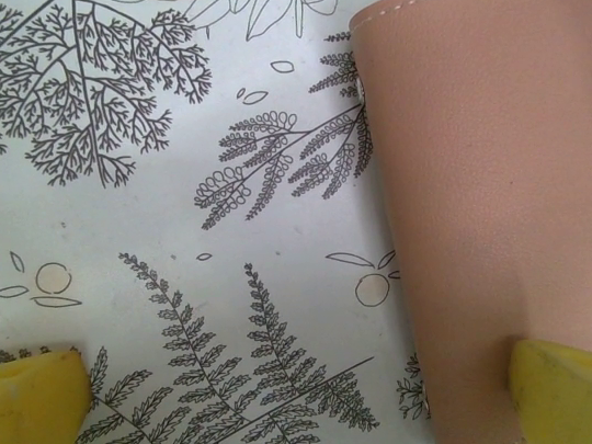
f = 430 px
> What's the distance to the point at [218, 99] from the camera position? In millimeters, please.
The depth is 100 millimetres.
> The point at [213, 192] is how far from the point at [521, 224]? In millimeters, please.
Straight line: 68 millimetres.
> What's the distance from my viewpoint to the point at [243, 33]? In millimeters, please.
Roughly 101 millimetres from the viewpoint.
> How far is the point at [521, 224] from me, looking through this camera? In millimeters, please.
Estimated at 92 millimetres.
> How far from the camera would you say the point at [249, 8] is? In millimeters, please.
Looks like 102 millimetres.
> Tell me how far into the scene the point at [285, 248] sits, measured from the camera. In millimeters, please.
101 millimetres.
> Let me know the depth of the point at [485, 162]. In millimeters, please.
Around 91 millimetres.
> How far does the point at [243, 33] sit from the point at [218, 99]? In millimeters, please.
Best guess: 17 millimetres.
